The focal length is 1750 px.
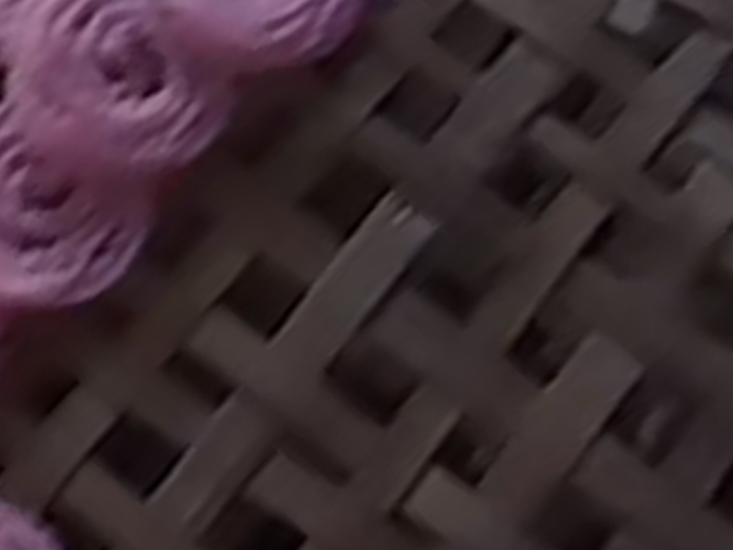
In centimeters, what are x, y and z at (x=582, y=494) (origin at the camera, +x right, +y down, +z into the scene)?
(6.6, 6.7, 55.4)

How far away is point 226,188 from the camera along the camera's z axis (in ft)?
1.886

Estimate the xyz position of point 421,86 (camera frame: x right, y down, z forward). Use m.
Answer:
(0.019, -0.064, 0.596)

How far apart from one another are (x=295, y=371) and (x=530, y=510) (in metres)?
0.084

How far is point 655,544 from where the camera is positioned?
1.808 feet

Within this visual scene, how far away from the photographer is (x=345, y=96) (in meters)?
0.596

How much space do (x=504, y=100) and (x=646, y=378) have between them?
0.340ft

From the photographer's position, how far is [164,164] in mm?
574

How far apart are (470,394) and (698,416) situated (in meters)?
0.073

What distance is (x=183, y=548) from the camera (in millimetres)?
537

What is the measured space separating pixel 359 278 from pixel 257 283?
0.033 meters

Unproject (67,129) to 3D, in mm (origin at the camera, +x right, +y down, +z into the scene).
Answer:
(-98, -48, 568)

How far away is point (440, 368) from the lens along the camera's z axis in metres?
0.567

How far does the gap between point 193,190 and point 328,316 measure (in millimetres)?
61

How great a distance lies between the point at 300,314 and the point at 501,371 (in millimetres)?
66

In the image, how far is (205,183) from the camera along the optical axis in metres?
0.575

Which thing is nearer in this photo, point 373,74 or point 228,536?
point 228,536

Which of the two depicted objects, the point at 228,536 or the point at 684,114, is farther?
the point at 684,114

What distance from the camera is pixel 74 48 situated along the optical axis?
1.885 ft

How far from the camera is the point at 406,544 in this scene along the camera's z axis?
545 millimetres
